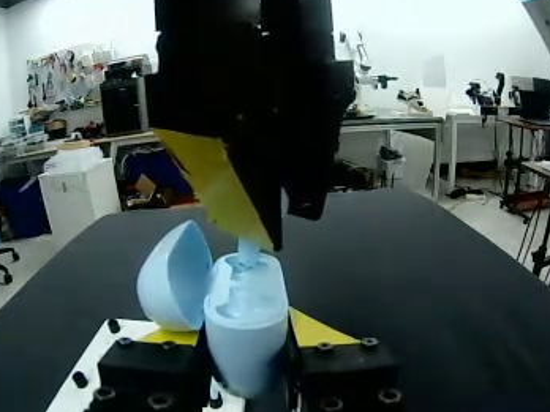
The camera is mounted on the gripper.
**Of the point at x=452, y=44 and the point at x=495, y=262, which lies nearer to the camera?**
The point at x=495, y=262

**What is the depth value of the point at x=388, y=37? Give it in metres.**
2.70 m

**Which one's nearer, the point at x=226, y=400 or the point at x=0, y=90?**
The point at x=226, y=400

